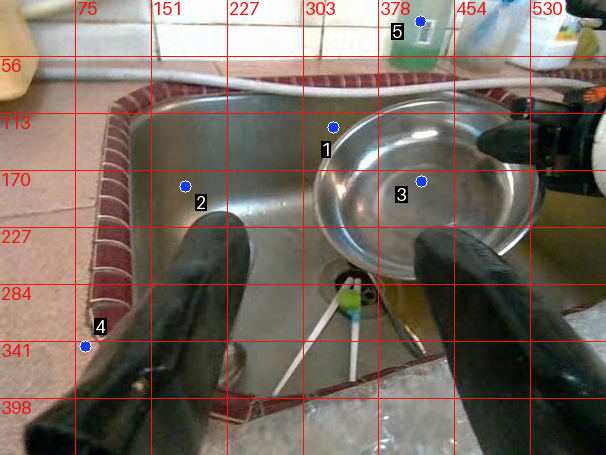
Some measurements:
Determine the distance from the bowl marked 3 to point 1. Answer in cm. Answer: Roughly 13.9 cm.
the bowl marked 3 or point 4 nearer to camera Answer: Point 4.
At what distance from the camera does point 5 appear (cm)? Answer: Roughly 44.1 cm.
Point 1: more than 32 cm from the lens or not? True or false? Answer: True.
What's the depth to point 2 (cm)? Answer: Roughly 37.9 cm.
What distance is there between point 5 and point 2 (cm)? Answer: Roughly 33.0 cm.
